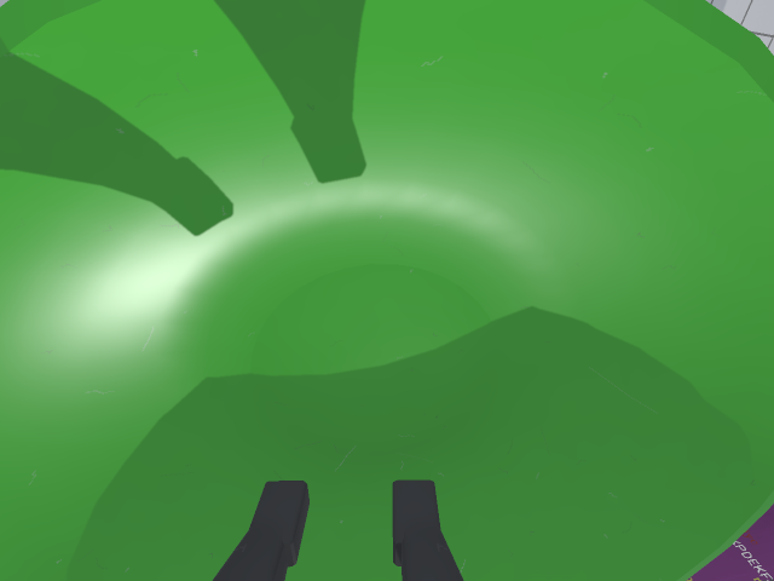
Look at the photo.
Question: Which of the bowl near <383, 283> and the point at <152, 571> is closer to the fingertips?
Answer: Nearer: the bowl near <383, 283>

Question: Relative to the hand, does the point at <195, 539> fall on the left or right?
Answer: The point at <195, 539>? left.

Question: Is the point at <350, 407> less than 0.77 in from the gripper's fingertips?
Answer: Nope

